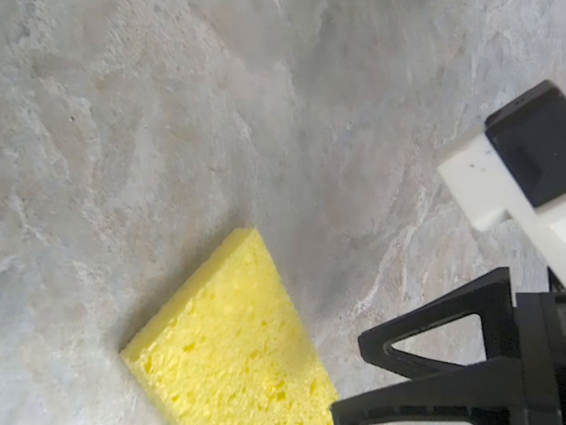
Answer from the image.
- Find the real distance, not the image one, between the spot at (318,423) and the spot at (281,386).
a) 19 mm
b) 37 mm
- b
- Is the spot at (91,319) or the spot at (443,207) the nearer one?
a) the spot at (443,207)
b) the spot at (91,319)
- b
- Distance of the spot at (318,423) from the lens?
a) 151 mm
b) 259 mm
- b
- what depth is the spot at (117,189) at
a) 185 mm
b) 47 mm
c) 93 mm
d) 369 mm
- a
